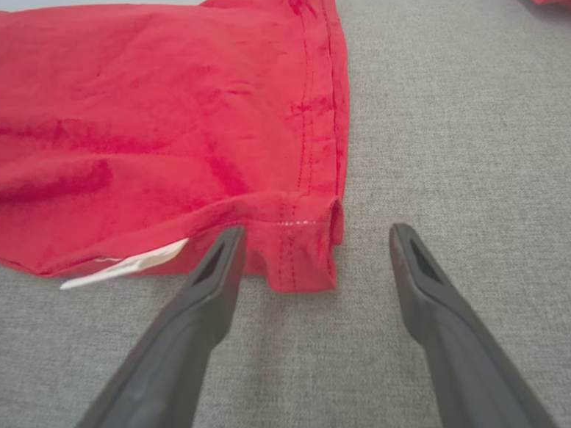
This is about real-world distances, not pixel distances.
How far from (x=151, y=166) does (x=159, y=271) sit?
58mm

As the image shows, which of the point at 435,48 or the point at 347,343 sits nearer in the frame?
the point at 347,343

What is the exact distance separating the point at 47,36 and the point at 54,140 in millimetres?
66

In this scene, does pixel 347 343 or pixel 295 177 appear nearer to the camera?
pixel 347 343

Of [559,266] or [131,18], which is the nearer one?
[559,266]

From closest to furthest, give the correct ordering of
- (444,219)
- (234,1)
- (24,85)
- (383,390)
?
(383,390) → (444,219) → (24,85) → (234,1)

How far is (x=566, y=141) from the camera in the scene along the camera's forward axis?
15.9 cm

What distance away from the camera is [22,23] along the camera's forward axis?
0.218 m

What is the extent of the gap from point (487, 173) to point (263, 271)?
10.9 cm

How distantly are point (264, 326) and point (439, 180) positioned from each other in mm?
99

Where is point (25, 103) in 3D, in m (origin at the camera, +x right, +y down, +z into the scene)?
(-0.135, -0.057, 0.203)

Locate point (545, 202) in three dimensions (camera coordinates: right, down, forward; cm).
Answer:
(11.0, -0.5, 14.0)

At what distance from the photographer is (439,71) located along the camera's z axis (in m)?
0.212

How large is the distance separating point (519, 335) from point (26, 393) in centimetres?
17.9

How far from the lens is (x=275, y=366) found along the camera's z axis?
12.5 cm

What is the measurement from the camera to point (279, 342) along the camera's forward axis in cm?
12.9

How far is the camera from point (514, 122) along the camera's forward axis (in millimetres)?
173

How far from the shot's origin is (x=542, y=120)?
171 millimetres

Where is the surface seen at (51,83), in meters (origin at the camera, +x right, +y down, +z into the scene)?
(-0.126, -0.071, 0.211)

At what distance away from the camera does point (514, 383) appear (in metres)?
0.056

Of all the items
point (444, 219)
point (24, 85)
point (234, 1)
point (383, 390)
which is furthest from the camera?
point (234, 1)

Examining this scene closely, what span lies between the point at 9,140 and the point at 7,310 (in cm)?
9.1

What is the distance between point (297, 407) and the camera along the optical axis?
0.116 m
